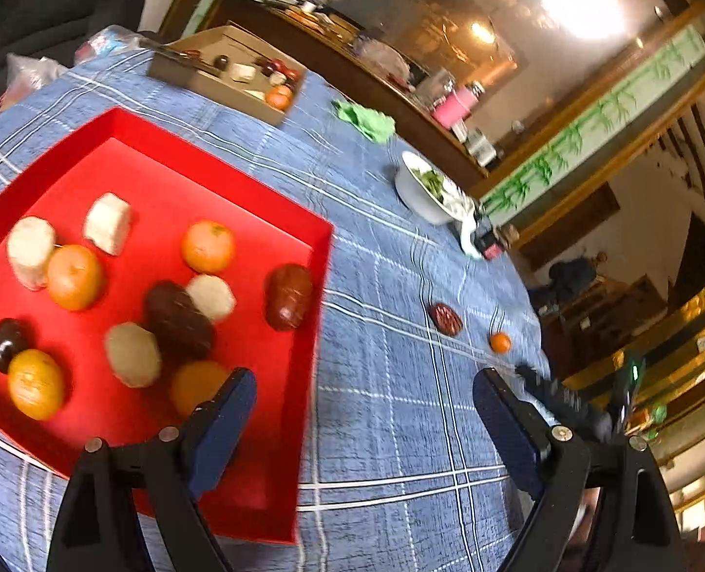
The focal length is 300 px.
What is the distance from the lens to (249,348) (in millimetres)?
180

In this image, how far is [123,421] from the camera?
0.351ft

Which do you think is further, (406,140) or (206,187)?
(406,140)

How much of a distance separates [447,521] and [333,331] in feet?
0.630

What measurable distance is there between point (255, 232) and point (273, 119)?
17.7cm

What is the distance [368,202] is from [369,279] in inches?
4.46

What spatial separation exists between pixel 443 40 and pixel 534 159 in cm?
54.7

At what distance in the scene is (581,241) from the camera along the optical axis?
12.910 feet

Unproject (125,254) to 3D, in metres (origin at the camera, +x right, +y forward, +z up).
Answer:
(-0.147, 0.152, 0.020)

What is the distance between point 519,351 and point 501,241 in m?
0.257

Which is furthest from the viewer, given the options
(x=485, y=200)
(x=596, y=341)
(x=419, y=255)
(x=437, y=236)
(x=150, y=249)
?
(x=596, y=341)

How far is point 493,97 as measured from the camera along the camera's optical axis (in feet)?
2.705

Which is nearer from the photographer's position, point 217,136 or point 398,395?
point 398,395

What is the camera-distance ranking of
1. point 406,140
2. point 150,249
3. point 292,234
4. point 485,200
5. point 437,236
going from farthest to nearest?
point 485,200, point 406,140, point 437,236, point 292,234, point 150,249

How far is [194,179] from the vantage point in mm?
215

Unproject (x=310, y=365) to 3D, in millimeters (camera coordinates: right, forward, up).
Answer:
(-24, 165, -45)

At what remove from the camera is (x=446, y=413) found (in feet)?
0.852

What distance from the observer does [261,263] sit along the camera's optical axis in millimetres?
223

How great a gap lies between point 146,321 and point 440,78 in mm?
957

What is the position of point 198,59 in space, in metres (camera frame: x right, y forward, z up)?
(-0.236, 0.308, 0.340)

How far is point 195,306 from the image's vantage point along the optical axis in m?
0.144

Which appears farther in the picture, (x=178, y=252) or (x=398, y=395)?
(x=398, y=395)

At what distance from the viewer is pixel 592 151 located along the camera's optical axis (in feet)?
2.522
